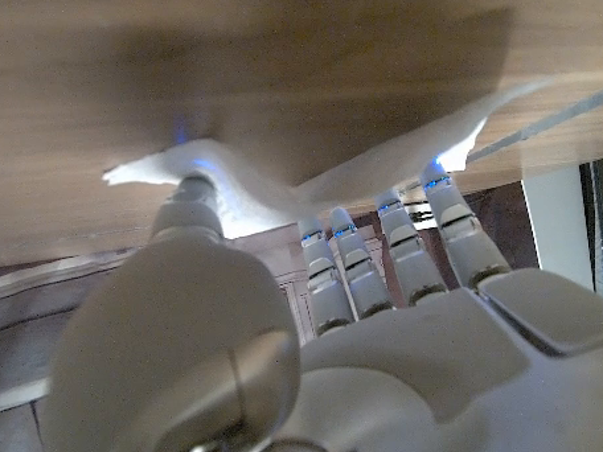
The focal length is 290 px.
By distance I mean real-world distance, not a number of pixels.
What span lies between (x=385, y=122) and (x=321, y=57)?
0.044 meters

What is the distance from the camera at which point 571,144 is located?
0.598ft

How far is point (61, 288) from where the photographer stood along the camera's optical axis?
565 mm

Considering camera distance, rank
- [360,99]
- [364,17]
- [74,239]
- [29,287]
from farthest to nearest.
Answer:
1. [29,287]
2. [74,239]
3. [360,99]
4. [364,17]

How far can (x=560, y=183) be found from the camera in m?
1.390

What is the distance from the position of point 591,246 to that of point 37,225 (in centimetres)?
206.7

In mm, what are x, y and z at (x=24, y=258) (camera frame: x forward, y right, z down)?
(492, -406, 45)

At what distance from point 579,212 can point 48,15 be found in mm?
2018

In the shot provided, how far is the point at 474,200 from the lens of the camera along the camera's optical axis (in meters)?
0.617

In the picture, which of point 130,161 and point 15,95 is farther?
point 130,161

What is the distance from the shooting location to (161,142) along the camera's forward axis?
97mm

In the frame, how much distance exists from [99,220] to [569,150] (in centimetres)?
35.5

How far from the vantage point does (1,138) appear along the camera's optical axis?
85 millimetres

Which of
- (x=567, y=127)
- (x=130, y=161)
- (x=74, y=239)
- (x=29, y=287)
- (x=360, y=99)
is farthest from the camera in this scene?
(x=29, y=287)

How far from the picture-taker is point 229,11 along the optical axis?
0.050m

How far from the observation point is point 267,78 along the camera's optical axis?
69 millimetres

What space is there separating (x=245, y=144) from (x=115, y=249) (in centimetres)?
53.9

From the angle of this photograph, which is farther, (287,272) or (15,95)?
(287,272)

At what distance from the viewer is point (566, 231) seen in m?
1.387

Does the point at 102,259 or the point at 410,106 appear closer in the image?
the point at 410,106

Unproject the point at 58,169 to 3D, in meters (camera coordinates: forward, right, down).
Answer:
(0.114, -0.083, -0.018)

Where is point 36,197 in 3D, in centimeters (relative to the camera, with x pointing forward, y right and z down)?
(14.7, -11.6, -1.1)

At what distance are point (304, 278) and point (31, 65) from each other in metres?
0.554
